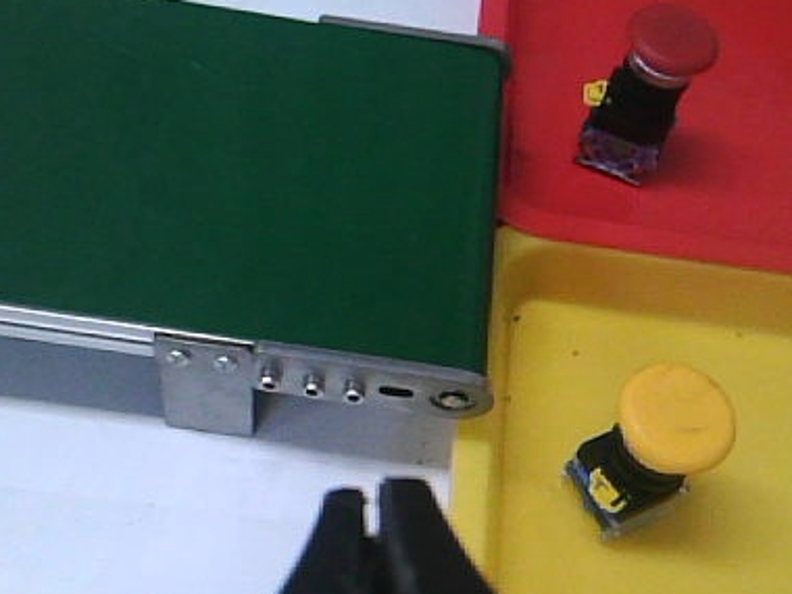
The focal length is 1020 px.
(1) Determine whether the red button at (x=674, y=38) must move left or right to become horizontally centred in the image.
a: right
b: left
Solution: b
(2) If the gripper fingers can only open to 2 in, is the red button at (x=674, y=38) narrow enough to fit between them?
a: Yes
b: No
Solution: a
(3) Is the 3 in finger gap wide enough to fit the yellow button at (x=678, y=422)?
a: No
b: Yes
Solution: b
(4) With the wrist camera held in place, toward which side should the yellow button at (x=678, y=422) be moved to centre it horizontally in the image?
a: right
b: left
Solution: b
